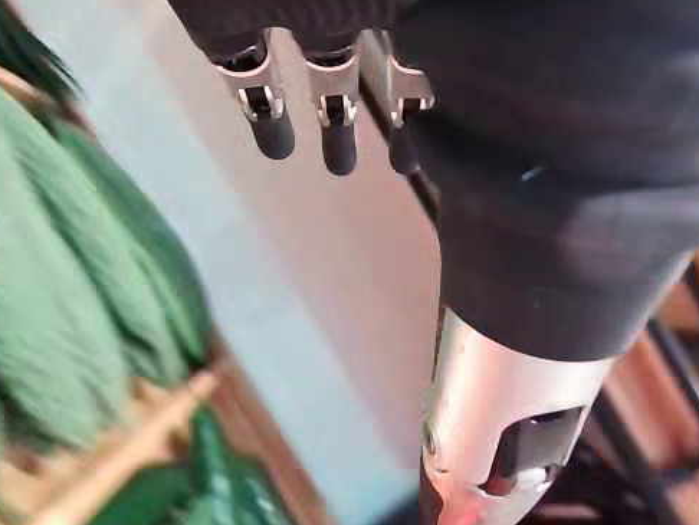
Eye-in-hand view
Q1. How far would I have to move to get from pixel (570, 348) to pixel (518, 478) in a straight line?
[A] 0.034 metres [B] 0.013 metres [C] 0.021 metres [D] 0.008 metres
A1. A

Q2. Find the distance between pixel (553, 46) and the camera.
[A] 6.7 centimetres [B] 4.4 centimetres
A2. B

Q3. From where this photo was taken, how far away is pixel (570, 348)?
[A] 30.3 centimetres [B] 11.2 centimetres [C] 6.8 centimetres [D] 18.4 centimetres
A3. C

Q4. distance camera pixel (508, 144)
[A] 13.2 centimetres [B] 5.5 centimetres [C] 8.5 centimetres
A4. B

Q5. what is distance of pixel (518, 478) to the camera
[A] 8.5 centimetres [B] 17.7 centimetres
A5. A

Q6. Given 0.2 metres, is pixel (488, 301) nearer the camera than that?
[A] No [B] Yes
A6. B

